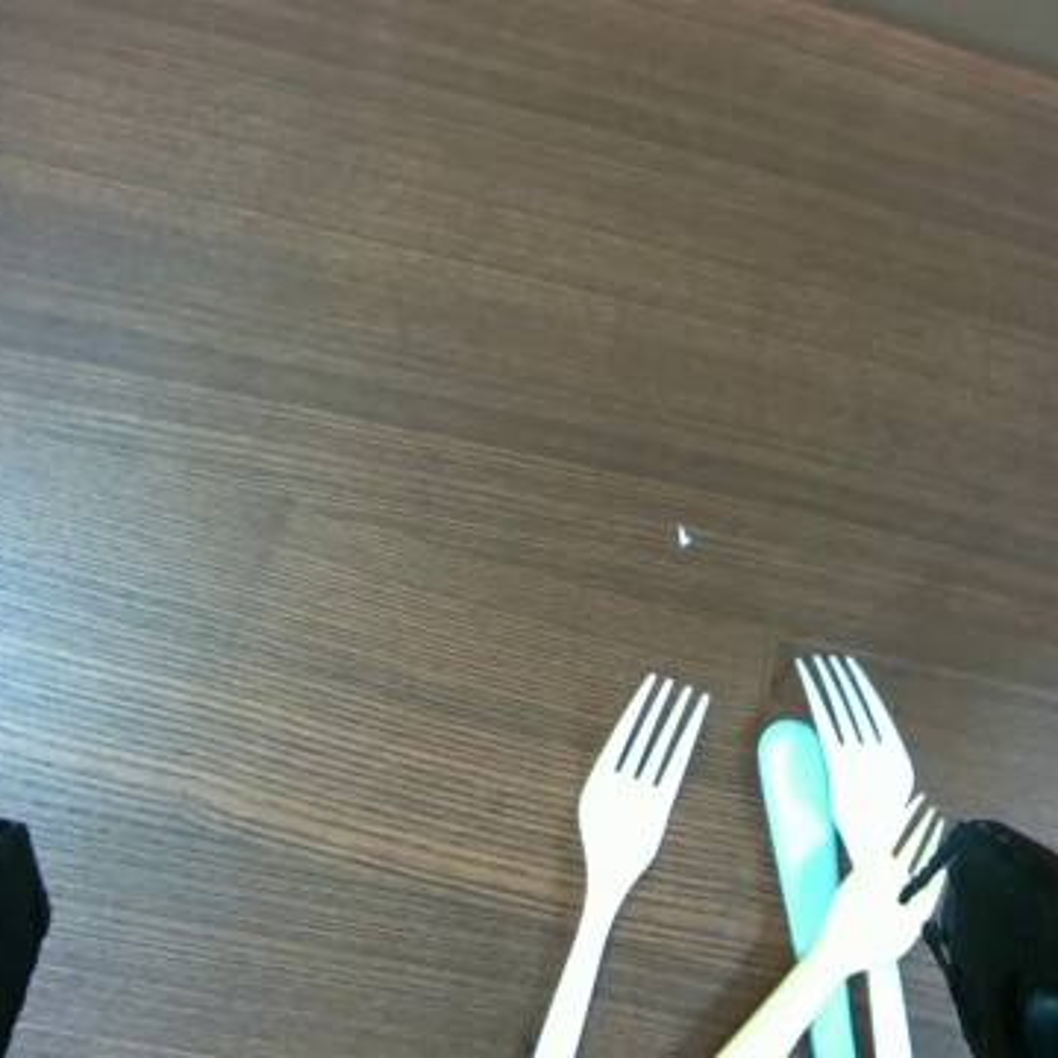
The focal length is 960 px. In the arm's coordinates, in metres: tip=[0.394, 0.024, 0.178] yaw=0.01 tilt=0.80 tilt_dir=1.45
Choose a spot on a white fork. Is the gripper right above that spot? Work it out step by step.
White fork: at (621, 839)
Going straight down, the gripper lands at: (402, 864)
Gap right in the image ~ 0.064 m
Gap up in the image ~ 0.008 m
Image right, in the arm's axes = (cos(yaw), sin(yaw)) = (cos(0.01), sin(0.01)) = (1.000, 0.010)
Image up, in the arm's axes = (-sin(yaw), cos(yaw)) = (-0.010, 1.000)
Move = gap right * image right + gap up * image up = 0.064 * (1.000, 0.010) + 0.008 * (-0.010, 1.000) = (0.064, 0.009) m
New position = tip + move = (0.394, 0.024) + (0.064, 0.009) = (0.458, 0.033) m
Distance to move = sqrt(0.064**2 + 0.009**2) = 0.065 m
Lined up (within 0.02 m)? 0.065 >= 0.02, so no
